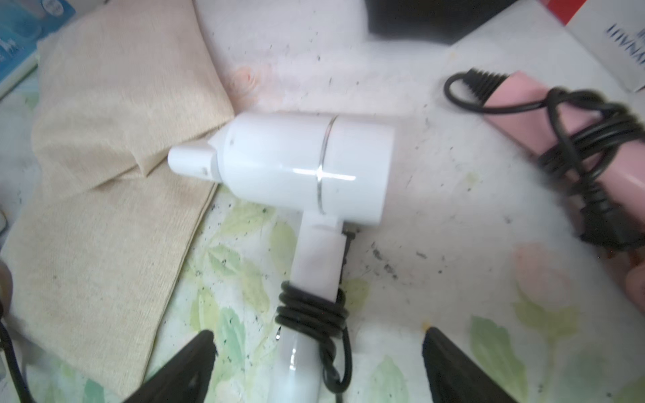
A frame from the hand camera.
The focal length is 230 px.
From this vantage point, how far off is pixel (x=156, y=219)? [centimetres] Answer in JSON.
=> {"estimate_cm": 21.0}
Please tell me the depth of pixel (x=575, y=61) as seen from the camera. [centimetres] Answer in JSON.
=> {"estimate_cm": 18.8}
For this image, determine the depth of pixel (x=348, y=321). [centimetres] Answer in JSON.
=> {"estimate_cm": 17.2}
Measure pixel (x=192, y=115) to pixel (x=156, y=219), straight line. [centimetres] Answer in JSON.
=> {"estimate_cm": 9.9}
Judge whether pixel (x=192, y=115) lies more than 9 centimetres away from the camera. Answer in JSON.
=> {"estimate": true}
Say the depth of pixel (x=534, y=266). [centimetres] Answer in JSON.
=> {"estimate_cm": 16.2}
